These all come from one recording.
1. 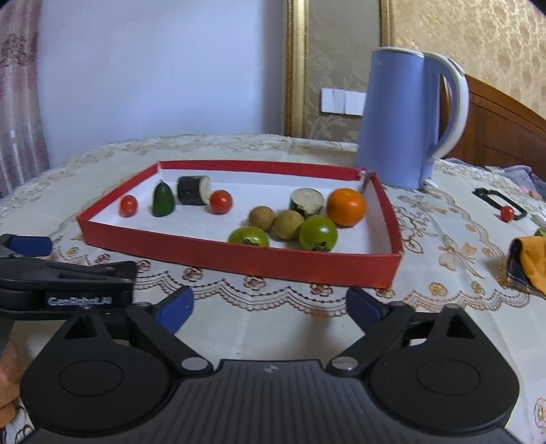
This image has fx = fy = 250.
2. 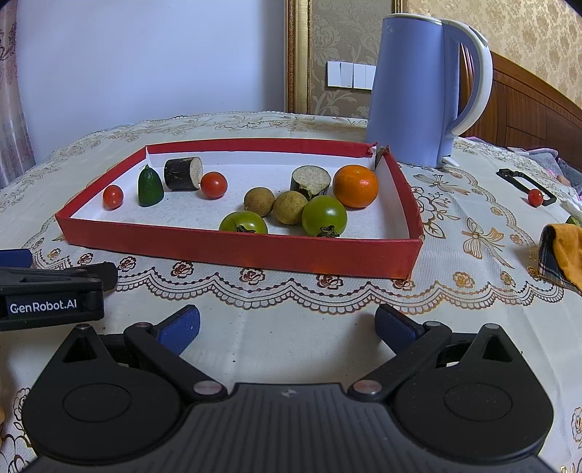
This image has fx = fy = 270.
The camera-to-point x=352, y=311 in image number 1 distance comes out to 12cm.
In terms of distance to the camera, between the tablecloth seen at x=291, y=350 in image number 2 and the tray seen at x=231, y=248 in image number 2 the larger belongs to the tray.
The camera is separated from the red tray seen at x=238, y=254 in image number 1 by 19cm.
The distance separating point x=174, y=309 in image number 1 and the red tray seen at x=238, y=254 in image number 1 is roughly 9cm.
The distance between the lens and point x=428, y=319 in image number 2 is 15cm.
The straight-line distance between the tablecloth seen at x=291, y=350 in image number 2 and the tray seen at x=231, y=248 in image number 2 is 8cm.
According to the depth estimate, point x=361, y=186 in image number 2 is 23cm from the camera.
